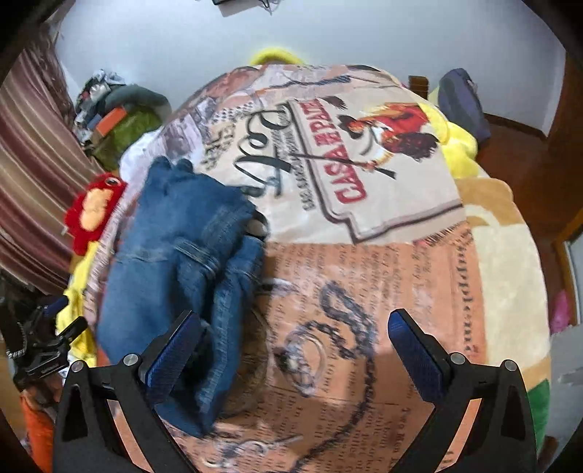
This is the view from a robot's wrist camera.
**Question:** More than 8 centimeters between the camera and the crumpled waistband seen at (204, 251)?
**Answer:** yep

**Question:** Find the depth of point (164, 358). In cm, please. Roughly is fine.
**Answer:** 7 centimeters

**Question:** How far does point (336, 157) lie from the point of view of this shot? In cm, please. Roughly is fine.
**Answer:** 28 centimeters

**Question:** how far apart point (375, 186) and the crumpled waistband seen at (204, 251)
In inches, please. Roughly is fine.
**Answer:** 8 inches

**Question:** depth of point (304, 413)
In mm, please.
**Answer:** 156 millimeters

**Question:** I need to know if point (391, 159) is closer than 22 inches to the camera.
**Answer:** yep

